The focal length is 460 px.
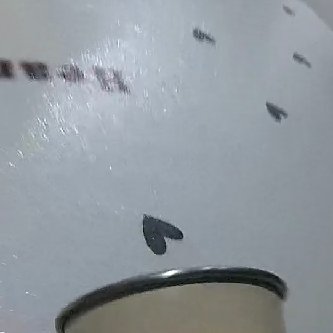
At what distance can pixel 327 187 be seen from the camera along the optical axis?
356 mm

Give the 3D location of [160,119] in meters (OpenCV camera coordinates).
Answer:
(-0.004, -0.033, 0.316)

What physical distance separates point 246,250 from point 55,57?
188mm

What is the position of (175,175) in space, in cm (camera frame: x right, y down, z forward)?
(0.6, 0.6, 28.2)

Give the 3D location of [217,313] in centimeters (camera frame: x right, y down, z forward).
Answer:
(1.2, 3.5, 10.6)

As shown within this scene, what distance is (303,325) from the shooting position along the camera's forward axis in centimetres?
23.9

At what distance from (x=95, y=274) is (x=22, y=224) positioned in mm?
42

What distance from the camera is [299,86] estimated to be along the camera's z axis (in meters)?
0.476

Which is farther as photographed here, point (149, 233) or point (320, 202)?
point (320, 202)

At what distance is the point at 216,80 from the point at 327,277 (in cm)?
19.9

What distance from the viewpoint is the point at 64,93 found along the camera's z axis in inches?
11.49

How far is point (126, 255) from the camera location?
0.730ft

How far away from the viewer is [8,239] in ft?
0.655

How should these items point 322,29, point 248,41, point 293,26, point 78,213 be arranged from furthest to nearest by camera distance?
point 322,29 > point 293,26 > point 248,41 > point 78,213

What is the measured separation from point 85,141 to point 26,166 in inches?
1.74

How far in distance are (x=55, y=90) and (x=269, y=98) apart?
0.697ft

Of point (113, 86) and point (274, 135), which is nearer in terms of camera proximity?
point (113, 86)

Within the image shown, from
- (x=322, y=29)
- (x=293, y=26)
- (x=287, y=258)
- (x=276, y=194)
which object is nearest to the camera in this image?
(x=287, y=258)

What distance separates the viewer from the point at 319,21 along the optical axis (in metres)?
0.746

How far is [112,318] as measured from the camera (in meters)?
0.110

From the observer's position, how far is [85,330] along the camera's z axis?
0.114 m

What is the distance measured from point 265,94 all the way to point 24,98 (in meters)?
0.235

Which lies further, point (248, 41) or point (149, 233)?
point (248, 41)
